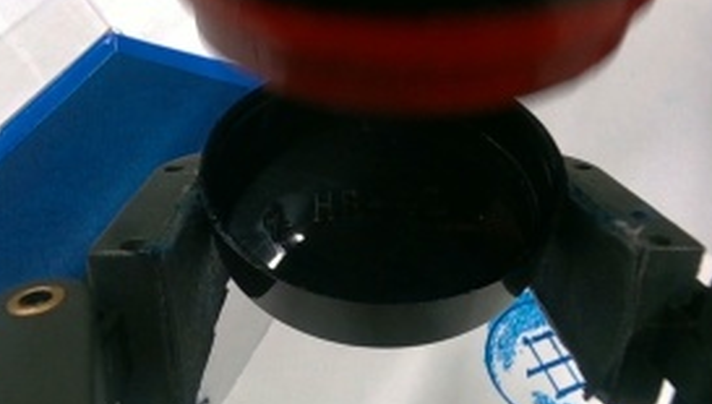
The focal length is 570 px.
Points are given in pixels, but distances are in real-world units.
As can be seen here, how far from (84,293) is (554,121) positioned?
0.191m

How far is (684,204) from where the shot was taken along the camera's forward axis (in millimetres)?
190

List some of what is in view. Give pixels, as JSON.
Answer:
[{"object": "round black cap", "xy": [384, 243]}]

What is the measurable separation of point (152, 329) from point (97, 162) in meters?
0.149

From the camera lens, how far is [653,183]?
197 mm

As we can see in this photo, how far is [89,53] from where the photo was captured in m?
0.229

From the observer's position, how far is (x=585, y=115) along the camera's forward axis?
0.219 m

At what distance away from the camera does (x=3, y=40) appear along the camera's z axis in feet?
0.893

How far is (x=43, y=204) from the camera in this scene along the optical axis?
0.186 meters

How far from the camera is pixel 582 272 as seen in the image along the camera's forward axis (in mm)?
73

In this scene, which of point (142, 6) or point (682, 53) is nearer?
point (682, 53)

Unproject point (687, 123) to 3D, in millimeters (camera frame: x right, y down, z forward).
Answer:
(123, -29, 214)

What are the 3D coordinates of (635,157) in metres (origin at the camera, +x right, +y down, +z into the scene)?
(0.100, -0.016, 0.205)

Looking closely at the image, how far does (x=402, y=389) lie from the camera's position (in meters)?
0.155

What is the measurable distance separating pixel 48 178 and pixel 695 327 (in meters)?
0.196

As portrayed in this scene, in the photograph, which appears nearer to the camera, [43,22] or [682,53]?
[682,53]

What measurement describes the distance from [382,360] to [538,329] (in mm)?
47

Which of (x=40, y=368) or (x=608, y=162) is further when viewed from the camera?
(x=608, y=162)
